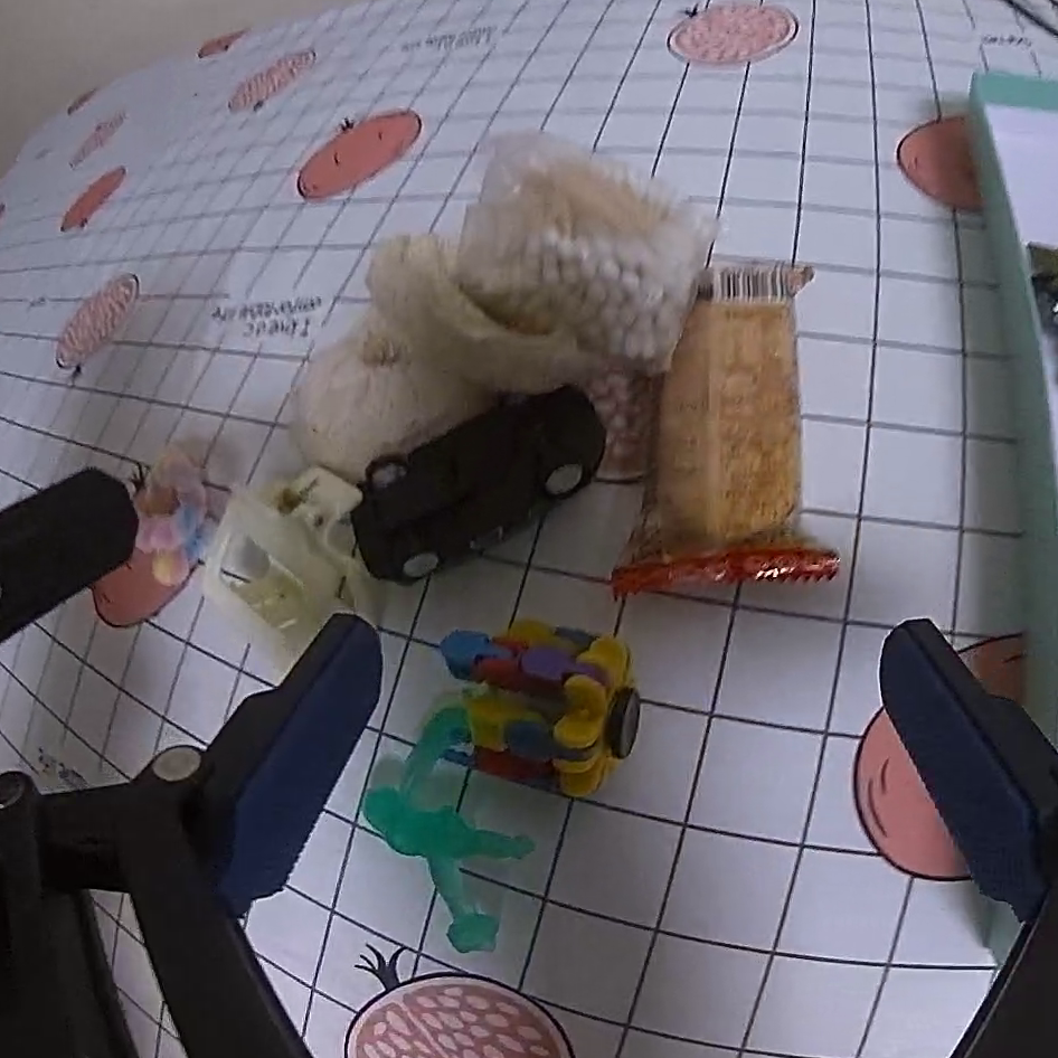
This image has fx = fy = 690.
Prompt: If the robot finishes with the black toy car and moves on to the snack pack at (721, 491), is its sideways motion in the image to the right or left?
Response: right

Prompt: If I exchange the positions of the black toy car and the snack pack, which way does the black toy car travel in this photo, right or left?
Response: right

